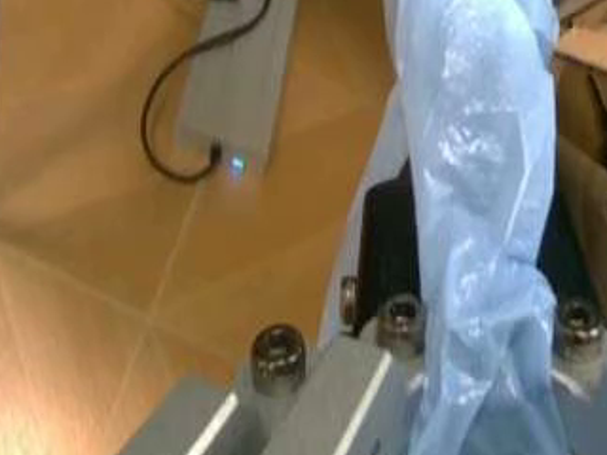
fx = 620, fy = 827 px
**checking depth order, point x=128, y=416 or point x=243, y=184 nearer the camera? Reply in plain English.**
The nearer one is point x=128, y=416.

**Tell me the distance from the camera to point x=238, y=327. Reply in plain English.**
Close to 86 cm.

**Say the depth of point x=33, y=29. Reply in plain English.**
The camera is 94 cm from point x=33, y=29.

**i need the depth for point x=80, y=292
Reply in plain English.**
83 cm from the camera.

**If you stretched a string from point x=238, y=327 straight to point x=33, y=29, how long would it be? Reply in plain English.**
Looks like 44 cm.

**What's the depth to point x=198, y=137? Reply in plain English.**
That's 90 cm.

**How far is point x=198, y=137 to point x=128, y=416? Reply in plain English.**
Straight line: 29 cm.

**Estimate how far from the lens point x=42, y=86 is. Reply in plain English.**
Close to 91 cm.

